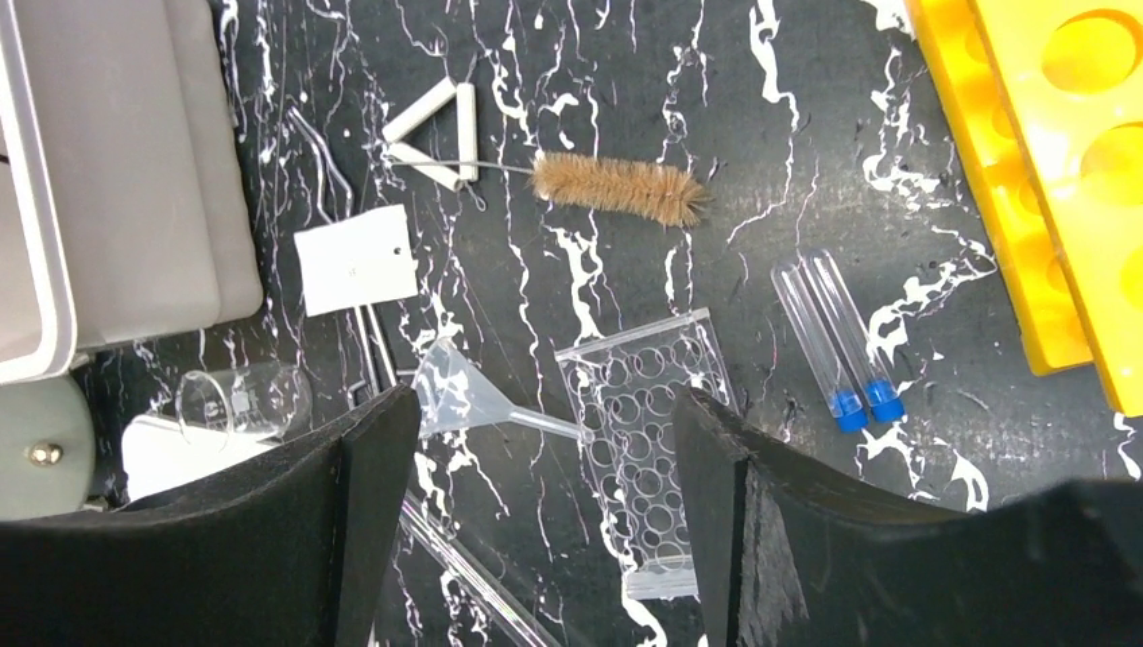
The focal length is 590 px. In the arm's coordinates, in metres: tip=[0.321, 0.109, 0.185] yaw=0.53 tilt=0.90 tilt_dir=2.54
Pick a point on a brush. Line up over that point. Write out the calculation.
Brush: pixel (649, 189)
Going straight down, the gripper lands at: (708, 337)
Gap right in the image ≈ -0.026 m
Gap up in the image ≈ 0.074 m
Image right, in the arm's axes = (cos(yaw), sin(yaw)) = (cos(0.53), sin(0.53)) = (0.863, 0.506)
Image up, in the arm's axes = (-sin(yaw), cos(yaw)) = (-0.506, 0.863)
Move = gap right · image right + gap up · image up = -0.026 · (0.863, 0.506) + 0.074 · (-0.506, 0.863) = (-0.060, 0.051) m
New position = tip + move = (0.321, 0.109) + (-0.060, 0.051) = (0.261, 0.160) m
Length of the move = √((-0.060)² + 0.051²) = 0.079 m
Lined up before the move (within 0.02 m)? 0.079 ≥ 0.02, so no
